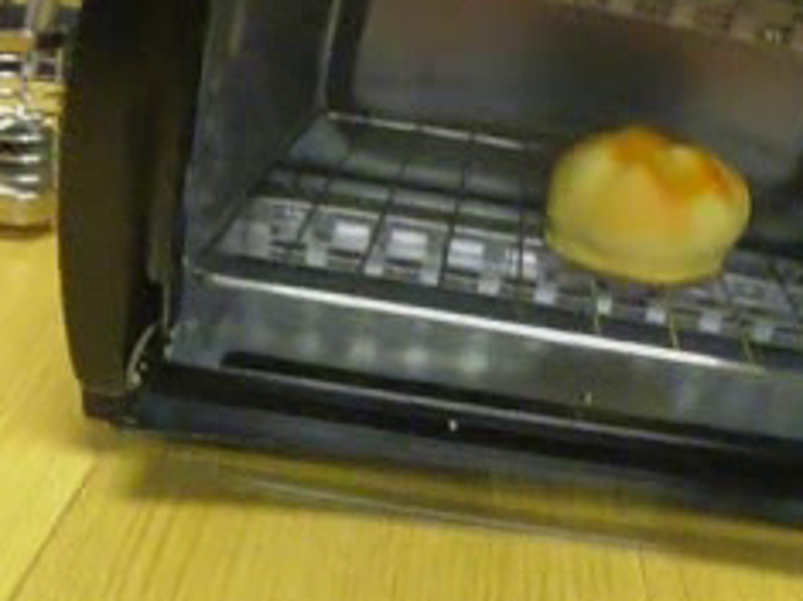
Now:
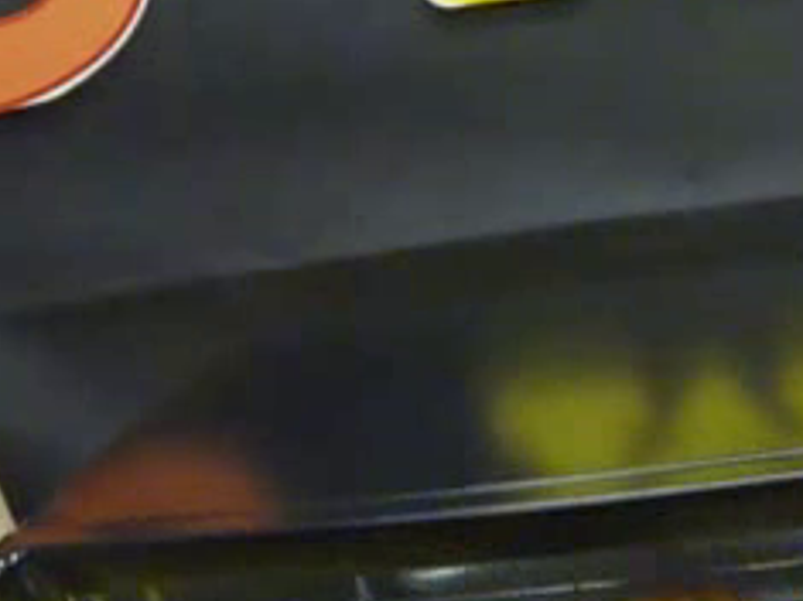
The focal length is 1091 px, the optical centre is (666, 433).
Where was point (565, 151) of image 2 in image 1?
out of view
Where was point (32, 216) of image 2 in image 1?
out of view
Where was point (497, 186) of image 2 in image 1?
out of view
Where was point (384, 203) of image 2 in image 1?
out of view
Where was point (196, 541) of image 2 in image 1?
out of view
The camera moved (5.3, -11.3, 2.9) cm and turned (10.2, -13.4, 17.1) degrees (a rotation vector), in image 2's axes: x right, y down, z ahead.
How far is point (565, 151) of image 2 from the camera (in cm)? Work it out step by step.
Match in image 1: out of view, so can't triangulate
Depth by eye: about 64.6 cm
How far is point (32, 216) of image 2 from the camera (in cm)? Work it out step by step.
Match in image 1: out of view, so can't triangulate
Depth by eye: about 61.0 cm
